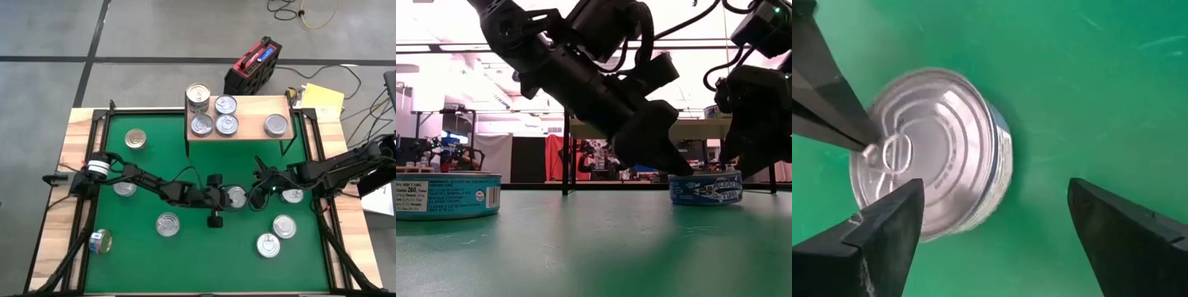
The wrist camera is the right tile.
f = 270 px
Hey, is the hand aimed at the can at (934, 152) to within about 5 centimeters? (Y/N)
Y
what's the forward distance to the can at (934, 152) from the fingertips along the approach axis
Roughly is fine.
0.03 meters
